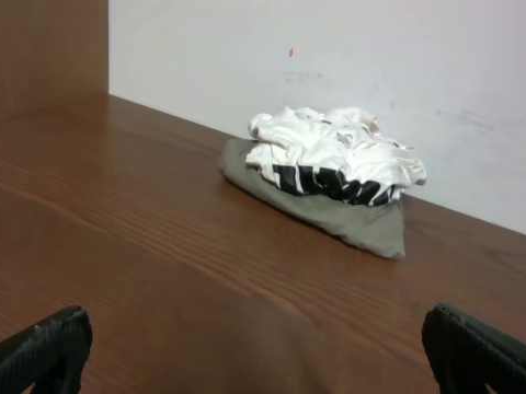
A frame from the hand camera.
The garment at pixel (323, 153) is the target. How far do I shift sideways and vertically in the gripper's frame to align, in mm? right 80 mm, down 72 mm
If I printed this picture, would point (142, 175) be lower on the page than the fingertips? no
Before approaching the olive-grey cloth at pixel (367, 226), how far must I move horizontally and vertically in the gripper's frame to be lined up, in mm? right 131 mm, down 147 mm
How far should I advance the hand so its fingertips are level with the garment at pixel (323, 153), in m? around 0.347 m
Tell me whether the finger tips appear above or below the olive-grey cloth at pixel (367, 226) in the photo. below
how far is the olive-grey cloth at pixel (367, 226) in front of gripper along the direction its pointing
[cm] around 29.9 cm
